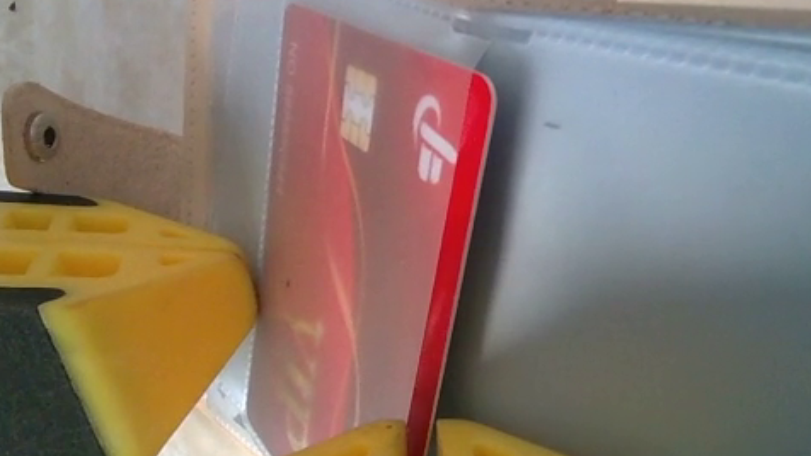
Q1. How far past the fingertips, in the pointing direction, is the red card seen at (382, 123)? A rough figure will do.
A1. About 0.02 metres.

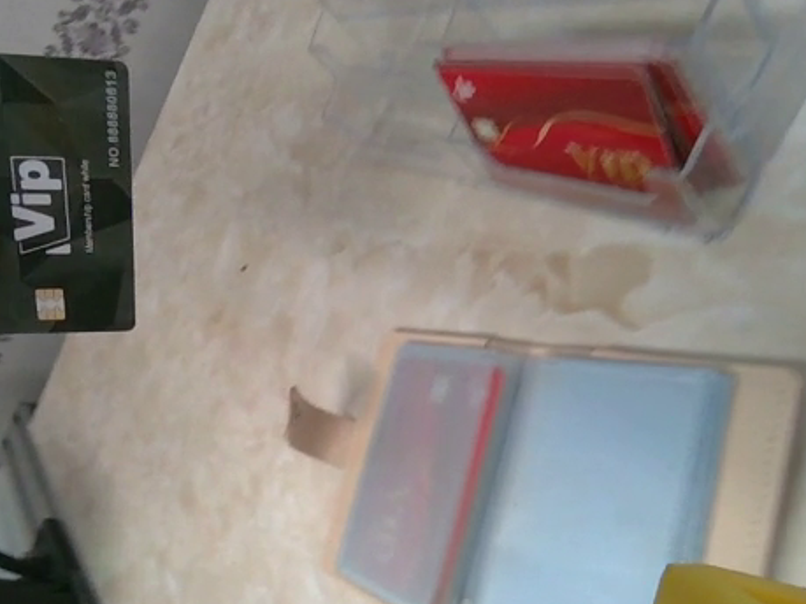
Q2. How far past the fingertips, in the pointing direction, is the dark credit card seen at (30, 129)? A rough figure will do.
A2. About 0.13 metres.

